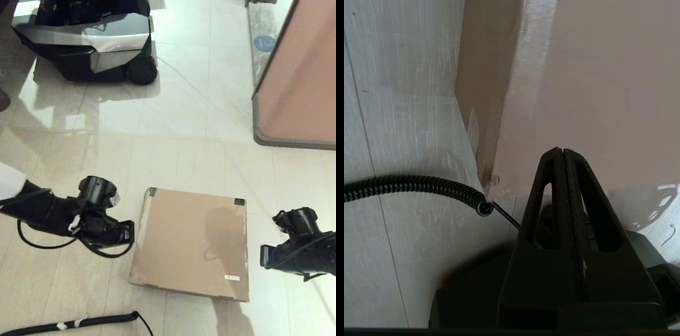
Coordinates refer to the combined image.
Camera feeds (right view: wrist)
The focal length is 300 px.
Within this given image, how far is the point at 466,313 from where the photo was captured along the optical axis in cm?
48.3

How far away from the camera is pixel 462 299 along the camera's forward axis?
50.7 centimetres

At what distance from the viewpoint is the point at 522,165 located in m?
0.237

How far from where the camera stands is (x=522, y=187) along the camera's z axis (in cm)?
24.6

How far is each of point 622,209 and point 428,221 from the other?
37.6cm

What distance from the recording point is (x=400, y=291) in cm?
59.7

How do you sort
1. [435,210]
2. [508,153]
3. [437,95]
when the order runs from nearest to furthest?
[508,153], [437,95], [435,210]

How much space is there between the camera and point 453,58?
1.075 feet

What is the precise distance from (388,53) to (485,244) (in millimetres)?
372

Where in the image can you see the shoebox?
[633, 84]

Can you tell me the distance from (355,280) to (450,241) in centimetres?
17.6

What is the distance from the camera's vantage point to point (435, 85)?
34.1 cm

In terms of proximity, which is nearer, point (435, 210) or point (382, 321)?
point (435, 210)

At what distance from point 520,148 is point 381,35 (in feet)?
0.598

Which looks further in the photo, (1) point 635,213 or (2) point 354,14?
(1) point 635,213

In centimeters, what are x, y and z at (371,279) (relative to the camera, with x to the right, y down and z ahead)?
(-24.6, 19.5, 54.7)

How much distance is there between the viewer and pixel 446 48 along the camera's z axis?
1.046 ft

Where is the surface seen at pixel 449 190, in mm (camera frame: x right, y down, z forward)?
(-76, 28, 379)
